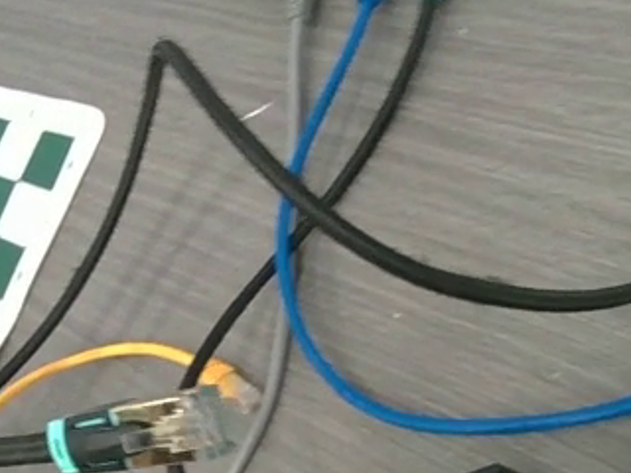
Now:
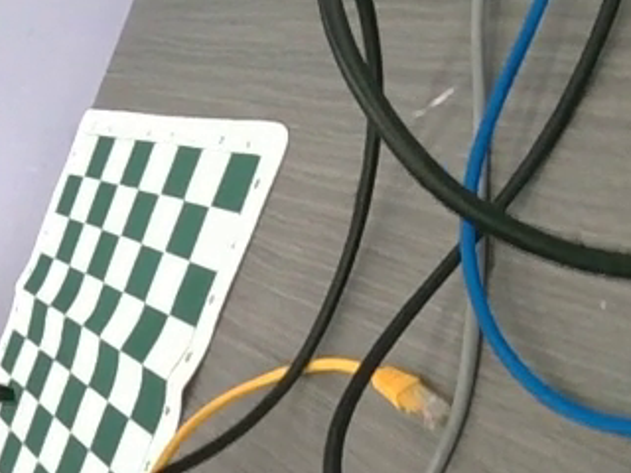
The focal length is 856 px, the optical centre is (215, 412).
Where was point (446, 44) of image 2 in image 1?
[263, 61]
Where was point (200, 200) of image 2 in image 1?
[6, 173]
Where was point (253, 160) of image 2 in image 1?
[66, 141]
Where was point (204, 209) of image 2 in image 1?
[10, 183]
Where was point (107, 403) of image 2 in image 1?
out of view
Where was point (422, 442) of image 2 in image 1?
[236, 425]
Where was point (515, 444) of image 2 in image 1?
[319, 430]
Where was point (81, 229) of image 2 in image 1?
out of view
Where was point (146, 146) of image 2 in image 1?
out of view
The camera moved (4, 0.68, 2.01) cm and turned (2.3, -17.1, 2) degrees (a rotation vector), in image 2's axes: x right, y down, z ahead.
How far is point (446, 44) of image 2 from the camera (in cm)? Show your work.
Match in image 1: (263, 61)
Lens distortion: small
Without the rotation = (263, 61) rotated by (-2.3, 17.1, -2) degrees = (516, 74)
Shift in x = 516 - 446 = 70 px
Pixels from centre = 516 - 215 = 301 px
Depth = (focal length * move right - pixels from centre * move ahead) / shift = (856 * 4 - 301 * 2.01) / 70 = (3424 - 605.01) / 70 = 2818.99 / 70 = 40.3 cm
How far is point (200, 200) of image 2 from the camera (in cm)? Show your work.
Match in image 1: (6, 173)
Lens distortion: small
Without the rotation = (6, 173) rotated by (-2.3, 17.1, -2) degrees = (259, 219)
Shift in x = 259 - 200 = 59 px
Pixels from centre = 259 - 215 = 44 px
Depth = (focal length * move right - pixels from centre * move ahead) / shift = (856 * 4 - 44 * 2.01) / 59 = (3424 - 88.44) / 59 = 3335.56 / 59 = 56.5 cm
